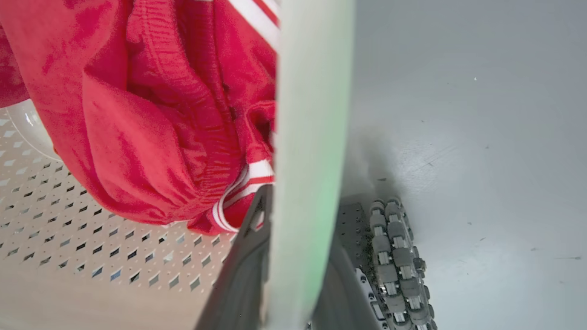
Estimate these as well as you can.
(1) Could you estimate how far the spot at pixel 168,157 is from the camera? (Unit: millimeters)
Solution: 160 millimeters
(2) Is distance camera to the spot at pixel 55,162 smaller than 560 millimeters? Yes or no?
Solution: yes
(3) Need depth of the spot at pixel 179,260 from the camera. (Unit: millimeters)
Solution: 186 millimeters
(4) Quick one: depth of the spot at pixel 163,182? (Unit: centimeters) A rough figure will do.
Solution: 16 centimeters
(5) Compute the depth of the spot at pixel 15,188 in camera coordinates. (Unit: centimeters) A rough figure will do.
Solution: 21 centimeters
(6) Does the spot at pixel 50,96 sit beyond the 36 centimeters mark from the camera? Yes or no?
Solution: no
